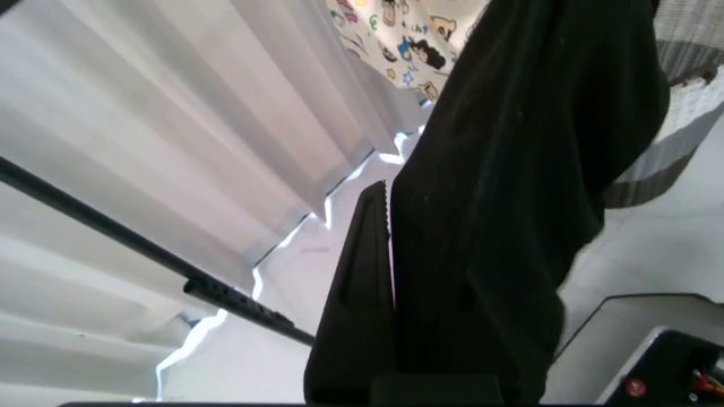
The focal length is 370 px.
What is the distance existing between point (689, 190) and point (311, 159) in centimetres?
120.5

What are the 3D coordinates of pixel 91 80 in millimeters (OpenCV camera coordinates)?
(-657, -306, 875)

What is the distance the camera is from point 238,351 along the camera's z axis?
4.452ft

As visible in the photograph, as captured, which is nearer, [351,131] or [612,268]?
[612,268]

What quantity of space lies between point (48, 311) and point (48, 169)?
0.476 metres

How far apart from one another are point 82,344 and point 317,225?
907mm

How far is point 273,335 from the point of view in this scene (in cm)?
133.3

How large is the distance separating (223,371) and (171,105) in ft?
3.096

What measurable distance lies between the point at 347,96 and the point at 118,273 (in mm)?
971

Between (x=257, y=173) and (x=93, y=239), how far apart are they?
1.728 ft

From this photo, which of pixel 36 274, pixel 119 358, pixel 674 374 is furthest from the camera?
pixel 119 358

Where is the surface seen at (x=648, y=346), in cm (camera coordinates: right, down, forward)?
(54.3, 26.5, 68.7)

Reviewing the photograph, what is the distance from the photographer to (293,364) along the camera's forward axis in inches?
48.96

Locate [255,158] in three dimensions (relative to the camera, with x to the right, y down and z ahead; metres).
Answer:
(-0.363, -0.163, 1.250)

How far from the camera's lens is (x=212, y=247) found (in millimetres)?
1345

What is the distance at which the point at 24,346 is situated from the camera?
1081 millimetres

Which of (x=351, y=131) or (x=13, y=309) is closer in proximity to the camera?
(x=13, y=309)

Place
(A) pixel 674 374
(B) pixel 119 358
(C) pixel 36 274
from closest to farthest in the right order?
(A) pixel 674 374
(C) pixel 36 274
(B) pixel 119 358

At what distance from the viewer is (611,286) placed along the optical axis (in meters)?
0.997

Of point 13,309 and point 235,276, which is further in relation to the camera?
point 235,276

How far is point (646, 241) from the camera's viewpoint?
1005 millimetres

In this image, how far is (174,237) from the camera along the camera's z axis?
3.948 feet

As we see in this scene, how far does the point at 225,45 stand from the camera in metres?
1.024
